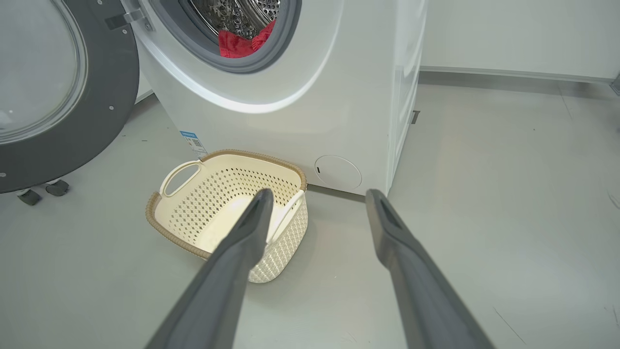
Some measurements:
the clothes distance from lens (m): 0.47
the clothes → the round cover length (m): 0.32
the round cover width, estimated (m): 0.10
